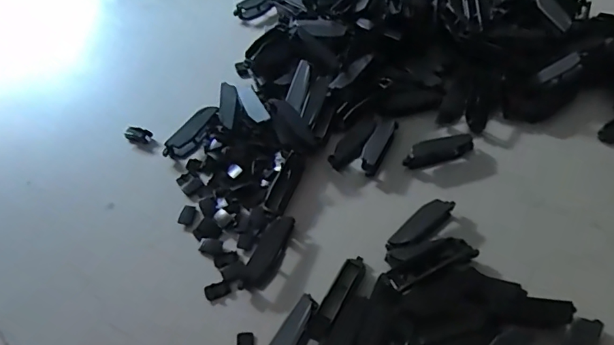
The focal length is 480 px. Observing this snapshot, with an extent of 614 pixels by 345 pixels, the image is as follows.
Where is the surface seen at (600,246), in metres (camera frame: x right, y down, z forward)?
(0.251, 0.063, 0.410)

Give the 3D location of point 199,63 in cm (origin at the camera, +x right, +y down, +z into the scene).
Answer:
(-17.5, -17.8, 78.1)

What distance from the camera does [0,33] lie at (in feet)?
1.474

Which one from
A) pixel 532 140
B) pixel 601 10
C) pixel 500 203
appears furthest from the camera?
pixel 601 10

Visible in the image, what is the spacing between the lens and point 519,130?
19.56 inches

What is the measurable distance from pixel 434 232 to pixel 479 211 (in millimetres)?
52

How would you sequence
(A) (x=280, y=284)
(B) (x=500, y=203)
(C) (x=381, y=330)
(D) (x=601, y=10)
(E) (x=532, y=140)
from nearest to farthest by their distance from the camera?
(C) (x=381, y=330)
(A) (x=280, y=284)
(B) (x=500, y=203)
(E) (x=532, y=140)
(D) (x=601, y=10)

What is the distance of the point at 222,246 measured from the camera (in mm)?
418

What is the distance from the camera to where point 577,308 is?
0.376 meters

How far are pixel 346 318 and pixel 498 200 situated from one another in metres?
0.188

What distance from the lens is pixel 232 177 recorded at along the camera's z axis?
46.4 centimetres

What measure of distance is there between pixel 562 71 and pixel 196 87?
54.6 cm

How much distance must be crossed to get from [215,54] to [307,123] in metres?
0.384

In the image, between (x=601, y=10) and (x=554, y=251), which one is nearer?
(x=554, y=251)

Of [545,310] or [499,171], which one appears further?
[499,171]

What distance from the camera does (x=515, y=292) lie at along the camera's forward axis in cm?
37.1

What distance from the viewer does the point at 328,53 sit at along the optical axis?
512mm

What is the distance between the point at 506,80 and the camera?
51.2 cm

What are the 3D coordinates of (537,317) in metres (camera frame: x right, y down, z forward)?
(0.175, 0.110, 0.365)

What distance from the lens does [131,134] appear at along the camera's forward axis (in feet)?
1.631

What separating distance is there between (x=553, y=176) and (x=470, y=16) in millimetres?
214

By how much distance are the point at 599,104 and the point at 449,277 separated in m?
0.278

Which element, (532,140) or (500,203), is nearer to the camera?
(500,203)
